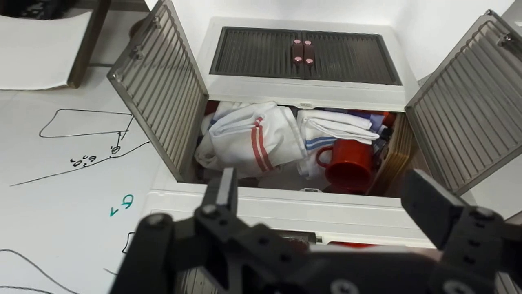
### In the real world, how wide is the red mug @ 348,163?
About 11.1 centimeters

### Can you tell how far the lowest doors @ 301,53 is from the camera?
About 64.8 centimeters

